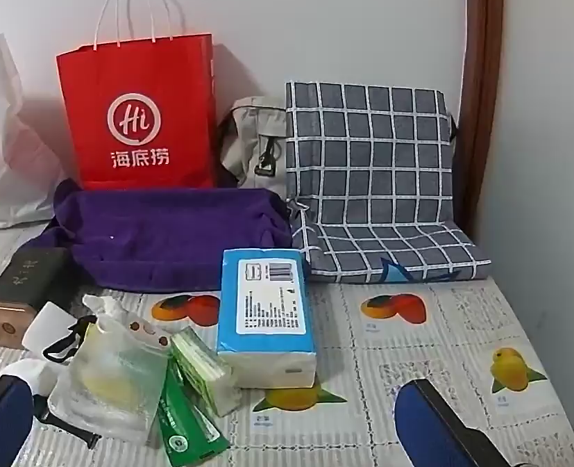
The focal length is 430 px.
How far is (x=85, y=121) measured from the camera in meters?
0.61

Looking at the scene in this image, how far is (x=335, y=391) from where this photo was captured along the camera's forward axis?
398 millimetres

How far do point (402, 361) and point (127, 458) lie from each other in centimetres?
29.2

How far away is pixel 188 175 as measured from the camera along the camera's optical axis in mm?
672

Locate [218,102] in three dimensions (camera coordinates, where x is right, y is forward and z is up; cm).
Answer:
(-11.7, 73.8, 23.6)

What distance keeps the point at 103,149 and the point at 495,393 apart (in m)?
0.65

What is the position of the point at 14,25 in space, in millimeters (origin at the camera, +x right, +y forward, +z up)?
(-480, 601, 398)

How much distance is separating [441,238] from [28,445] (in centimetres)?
58.1

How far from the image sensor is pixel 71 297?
18.70 inches

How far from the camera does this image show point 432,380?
0.41 meters

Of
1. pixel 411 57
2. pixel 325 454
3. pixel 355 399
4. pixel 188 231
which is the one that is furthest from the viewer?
pixel 411 57

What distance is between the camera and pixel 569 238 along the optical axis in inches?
21.54

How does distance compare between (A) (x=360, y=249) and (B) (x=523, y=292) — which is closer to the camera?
(A) (x=360, y=249)

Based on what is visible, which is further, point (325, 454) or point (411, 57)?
point (411, 57)

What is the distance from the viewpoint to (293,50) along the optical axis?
2.322 feet

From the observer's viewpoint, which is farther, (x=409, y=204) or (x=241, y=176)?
(x=241, y=176)

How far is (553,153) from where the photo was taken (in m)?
0.57

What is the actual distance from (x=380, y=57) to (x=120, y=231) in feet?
1.79

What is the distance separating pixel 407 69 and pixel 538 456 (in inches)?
26.09

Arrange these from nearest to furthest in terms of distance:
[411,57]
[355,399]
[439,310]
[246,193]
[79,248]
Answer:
[355,399] < [439,310] < [79,248] < [246,193] < [411,57]

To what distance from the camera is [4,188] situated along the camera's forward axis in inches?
22.24

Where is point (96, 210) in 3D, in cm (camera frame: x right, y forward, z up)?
(-30.7, 64.3, 3.9)

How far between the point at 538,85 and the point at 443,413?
689 mm
